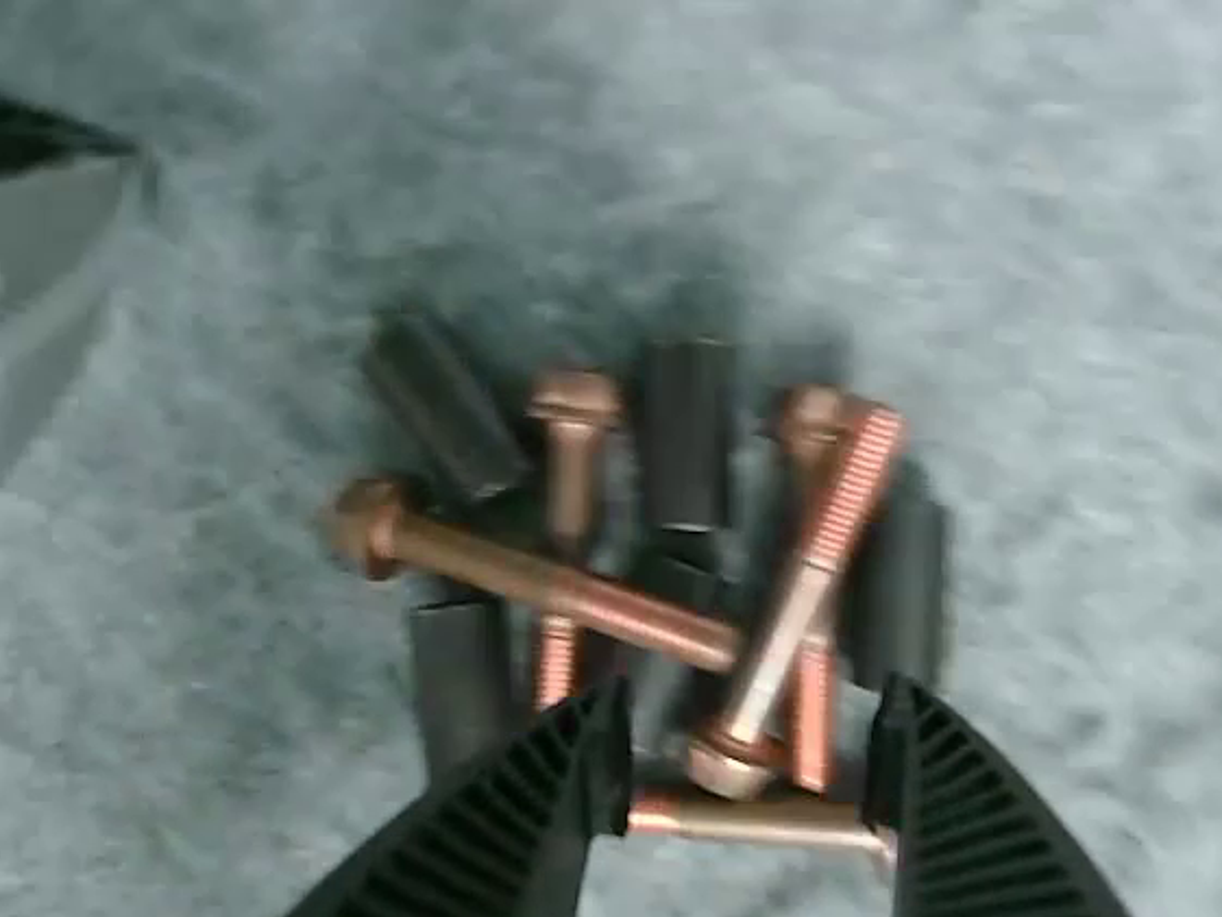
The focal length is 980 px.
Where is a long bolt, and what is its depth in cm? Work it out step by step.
Position in the image: (730, 767)
Edges: (717, 793), (870, 404)
Span in pixels = √((870 - 717)² + (793 - 404)²) = 418 px
Actual span ≈ 7.5 cm
Depth = focal length · actual span / span in pixels = 980 · 7.5 / 418 = 17.6 cm
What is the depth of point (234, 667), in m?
0.182
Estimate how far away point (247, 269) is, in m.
0.183
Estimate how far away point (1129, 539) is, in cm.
18.7
